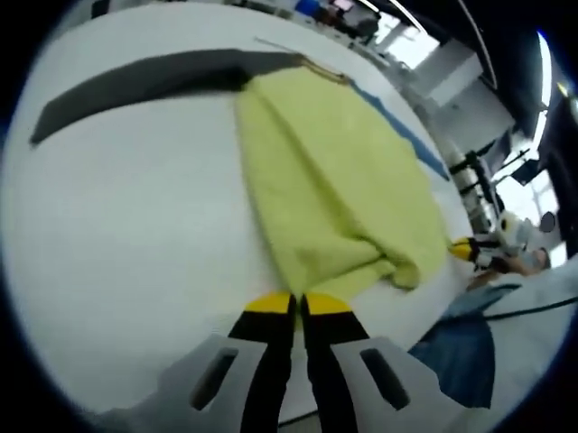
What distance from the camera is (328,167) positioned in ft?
0.579

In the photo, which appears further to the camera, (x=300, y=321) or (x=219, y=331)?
(x=300, y=321)

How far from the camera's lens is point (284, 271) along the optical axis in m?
0.124

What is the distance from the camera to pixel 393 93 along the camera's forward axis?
2.093 ft

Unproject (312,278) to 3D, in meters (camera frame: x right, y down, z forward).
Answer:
(0.011, 0.047, 0.127)

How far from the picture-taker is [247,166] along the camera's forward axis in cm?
14.6

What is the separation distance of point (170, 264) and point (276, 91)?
0.215 metres

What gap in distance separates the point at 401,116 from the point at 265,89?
48.5 cm

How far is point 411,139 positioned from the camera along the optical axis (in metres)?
0.409

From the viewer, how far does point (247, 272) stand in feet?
0.374

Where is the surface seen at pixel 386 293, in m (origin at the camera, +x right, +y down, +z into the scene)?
(0.089, 0.081, 0.161)

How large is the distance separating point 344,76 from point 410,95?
3424mm

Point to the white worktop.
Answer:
(126,216)

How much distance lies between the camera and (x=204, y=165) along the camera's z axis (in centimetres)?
12.9

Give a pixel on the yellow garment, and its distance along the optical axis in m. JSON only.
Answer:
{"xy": [334, 180], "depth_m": 0.172}

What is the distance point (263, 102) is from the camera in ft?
0.599

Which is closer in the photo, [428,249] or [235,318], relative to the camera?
[235,318]

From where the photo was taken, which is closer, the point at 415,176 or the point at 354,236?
the point at 354,236

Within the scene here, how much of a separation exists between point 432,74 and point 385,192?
4878 mm
